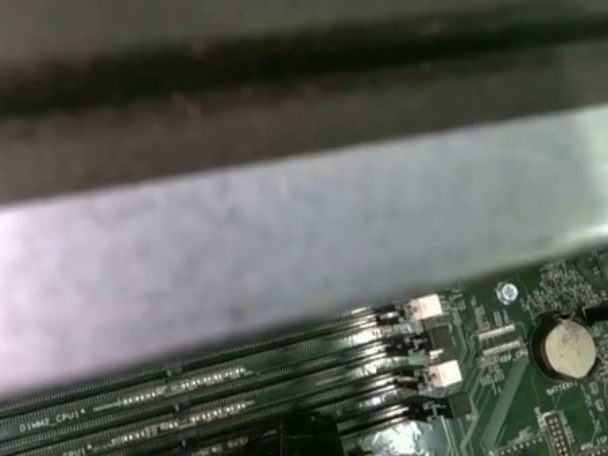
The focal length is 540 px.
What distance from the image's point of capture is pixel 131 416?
5.97 inches

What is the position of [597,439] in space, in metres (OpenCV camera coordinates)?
(0.102, 0.074, 0.189)

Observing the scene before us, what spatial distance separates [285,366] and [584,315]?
0.372ft

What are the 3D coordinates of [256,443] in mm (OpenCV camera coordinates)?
(-14, 64, 158)

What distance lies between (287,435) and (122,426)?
49 mm

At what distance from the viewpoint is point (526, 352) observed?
19.0 centimetres

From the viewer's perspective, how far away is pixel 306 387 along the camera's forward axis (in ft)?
0.544

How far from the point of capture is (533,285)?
197 mm

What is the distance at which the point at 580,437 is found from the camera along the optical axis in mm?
188

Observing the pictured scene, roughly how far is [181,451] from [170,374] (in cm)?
2.2

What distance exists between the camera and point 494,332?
18.8cm

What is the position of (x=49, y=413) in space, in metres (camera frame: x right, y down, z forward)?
(-0.072, 0.052, 0.146)

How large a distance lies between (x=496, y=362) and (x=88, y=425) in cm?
13.3

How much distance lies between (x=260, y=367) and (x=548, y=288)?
0.110 meters

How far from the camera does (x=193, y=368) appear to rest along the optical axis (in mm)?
159

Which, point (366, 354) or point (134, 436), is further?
point (366, 354)

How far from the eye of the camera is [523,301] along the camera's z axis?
194 mm

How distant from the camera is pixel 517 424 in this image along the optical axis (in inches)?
7.19
